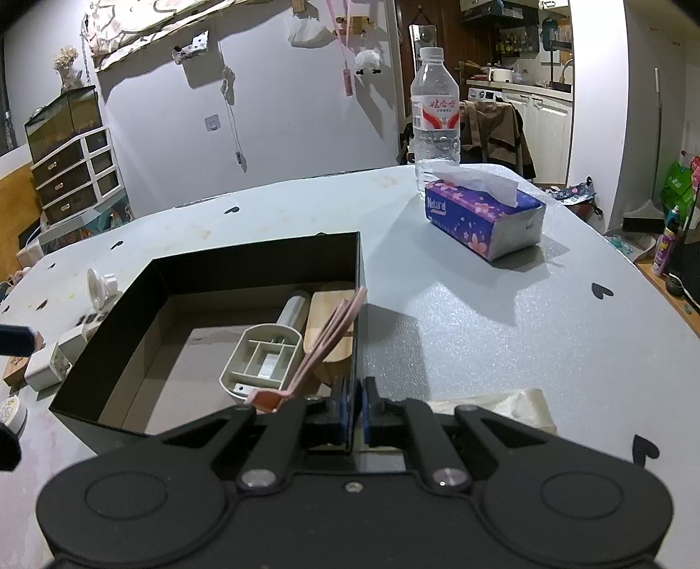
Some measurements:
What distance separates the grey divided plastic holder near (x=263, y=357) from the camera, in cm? 22.5cm.
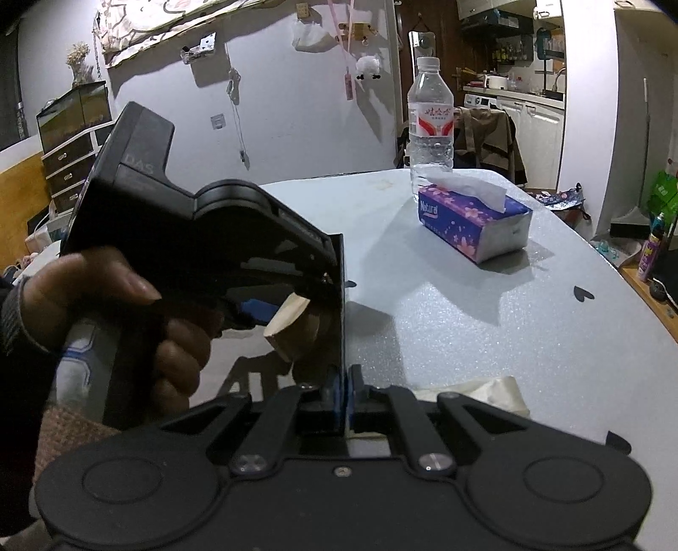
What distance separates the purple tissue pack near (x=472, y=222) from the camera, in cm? 29.9cm.
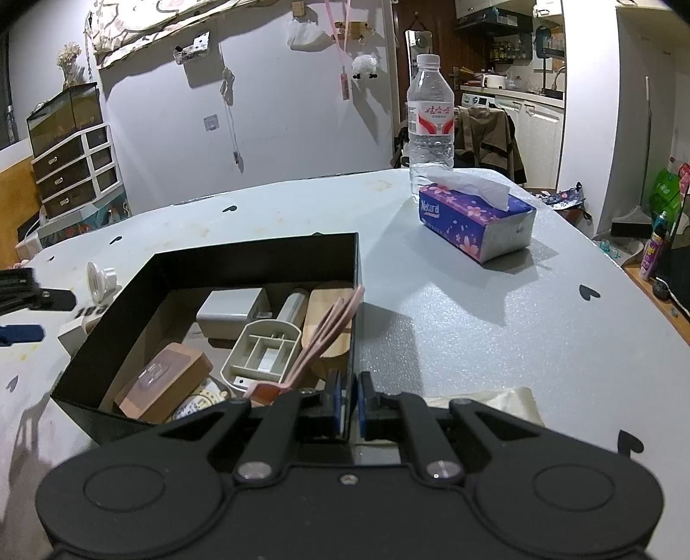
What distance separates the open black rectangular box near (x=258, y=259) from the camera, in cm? 26.7cm.
